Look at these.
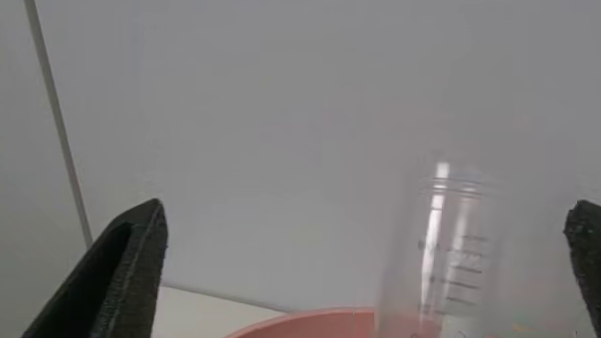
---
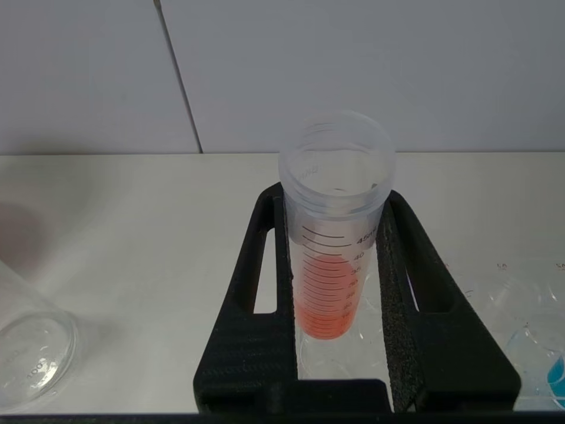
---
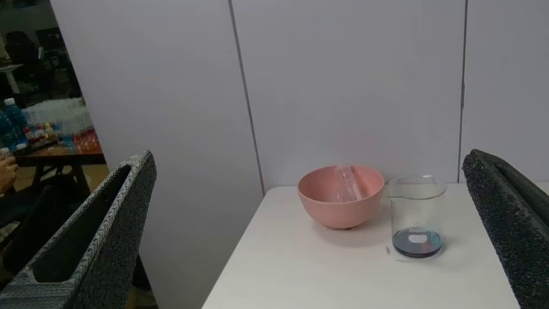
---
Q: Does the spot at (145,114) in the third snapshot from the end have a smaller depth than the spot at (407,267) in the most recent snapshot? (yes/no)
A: Yes.
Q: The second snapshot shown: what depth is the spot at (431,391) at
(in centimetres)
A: 6.2
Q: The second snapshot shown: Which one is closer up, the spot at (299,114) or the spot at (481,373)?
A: spot at (481,373)
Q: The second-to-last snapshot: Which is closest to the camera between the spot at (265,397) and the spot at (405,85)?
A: spot at (265,397)
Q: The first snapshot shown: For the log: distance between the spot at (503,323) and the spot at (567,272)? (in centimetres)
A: 4.2
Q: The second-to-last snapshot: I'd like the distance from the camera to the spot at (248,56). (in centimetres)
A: 31.8
